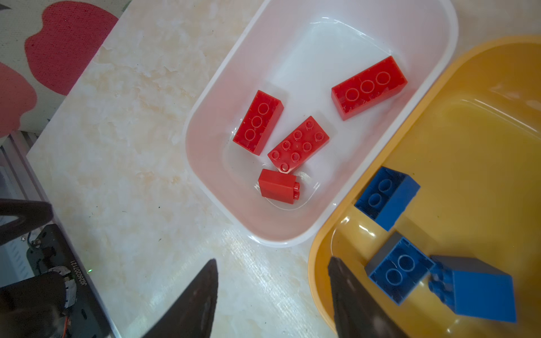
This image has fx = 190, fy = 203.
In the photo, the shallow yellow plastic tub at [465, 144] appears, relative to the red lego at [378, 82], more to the right.
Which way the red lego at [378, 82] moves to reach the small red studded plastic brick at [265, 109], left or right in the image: left.
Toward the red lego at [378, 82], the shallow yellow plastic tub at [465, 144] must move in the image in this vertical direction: up.
